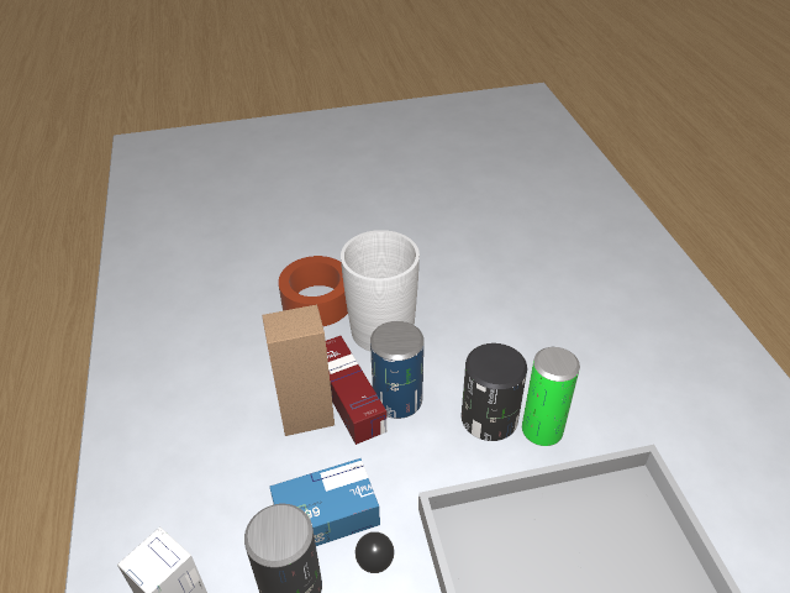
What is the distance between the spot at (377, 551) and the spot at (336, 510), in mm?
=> 65 millimeters
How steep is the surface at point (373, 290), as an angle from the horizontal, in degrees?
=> 89 degrees
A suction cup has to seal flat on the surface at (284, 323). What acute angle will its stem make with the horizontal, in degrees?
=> 90 degrees
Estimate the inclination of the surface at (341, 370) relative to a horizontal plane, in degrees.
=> 0 degrees
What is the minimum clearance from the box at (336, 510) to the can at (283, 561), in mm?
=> 5 millimeters
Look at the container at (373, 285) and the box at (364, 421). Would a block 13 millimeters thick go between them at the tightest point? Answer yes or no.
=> yes
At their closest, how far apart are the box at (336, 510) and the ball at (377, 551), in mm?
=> 18 millimeters
